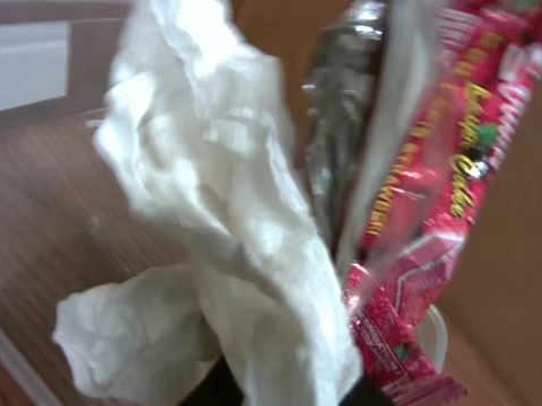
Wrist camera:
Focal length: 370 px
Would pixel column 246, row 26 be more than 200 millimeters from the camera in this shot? yes
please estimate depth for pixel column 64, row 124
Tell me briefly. That's 296 millimeters.
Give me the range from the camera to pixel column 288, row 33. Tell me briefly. Roughly 391 millimeters.
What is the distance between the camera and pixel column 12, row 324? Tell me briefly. I'd say 214 millimeters.
